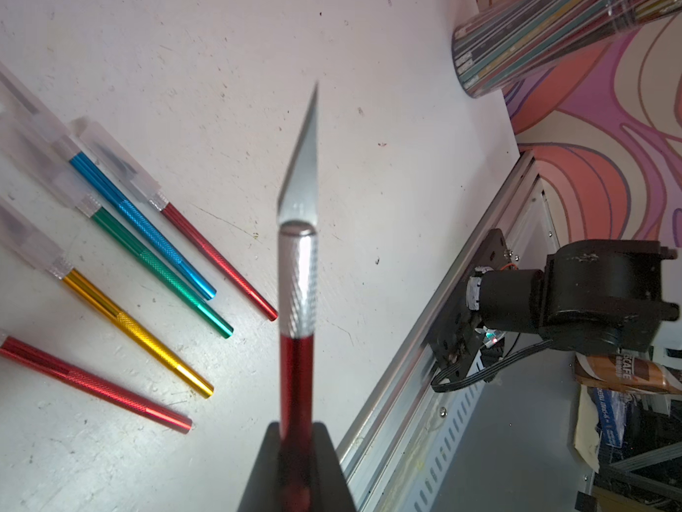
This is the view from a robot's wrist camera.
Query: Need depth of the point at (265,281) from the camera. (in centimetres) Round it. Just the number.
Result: 21
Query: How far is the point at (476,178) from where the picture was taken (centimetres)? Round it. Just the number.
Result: 44
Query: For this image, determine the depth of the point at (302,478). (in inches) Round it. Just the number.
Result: 3
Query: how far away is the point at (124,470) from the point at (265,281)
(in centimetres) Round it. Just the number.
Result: 12
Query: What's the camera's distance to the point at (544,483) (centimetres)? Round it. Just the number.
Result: 52
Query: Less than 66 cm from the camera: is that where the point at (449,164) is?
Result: Yes.
